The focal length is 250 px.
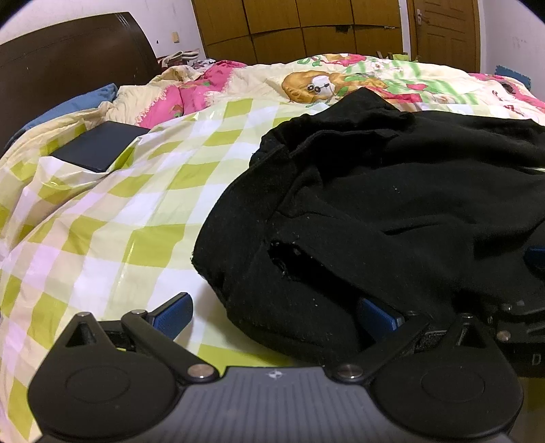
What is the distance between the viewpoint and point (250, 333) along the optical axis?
0.12m

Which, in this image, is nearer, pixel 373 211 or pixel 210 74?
pixel 373 211

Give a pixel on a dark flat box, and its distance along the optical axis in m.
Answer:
(99,146), 0.427 m

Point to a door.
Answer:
(442, 34)

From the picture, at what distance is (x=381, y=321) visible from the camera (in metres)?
0.10

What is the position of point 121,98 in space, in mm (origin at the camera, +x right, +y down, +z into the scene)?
(-455, -404, 577)

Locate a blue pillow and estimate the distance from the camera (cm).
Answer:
(85, 102), 47.1 cm

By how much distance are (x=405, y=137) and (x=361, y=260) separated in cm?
16.5

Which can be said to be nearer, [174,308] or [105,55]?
[174,308]

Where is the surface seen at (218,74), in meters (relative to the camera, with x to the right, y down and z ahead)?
(-0.217, -0.625, 0.834)

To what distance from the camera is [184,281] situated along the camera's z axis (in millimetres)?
186

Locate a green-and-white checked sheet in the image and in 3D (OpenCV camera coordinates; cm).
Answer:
(136, 204), at (-17.0, -3.8, 28.1)

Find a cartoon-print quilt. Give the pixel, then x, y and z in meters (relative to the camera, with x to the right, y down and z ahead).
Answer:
[340, 81], at (0.163, -0.371, 0.521)

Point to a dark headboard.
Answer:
(68,61)

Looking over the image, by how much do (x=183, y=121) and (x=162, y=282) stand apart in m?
0.37

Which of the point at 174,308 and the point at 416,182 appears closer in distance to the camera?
the point at 174,308

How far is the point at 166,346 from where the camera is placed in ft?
0.23

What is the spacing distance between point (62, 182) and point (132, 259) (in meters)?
0.29

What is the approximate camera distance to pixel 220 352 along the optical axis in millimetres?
142

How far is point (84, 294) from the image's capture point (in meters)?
0.19

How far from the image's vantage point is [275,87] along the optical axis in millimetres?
593

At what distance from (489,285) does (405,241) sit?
6.9 centimetres

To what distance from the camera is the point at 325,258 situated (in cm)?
14.4
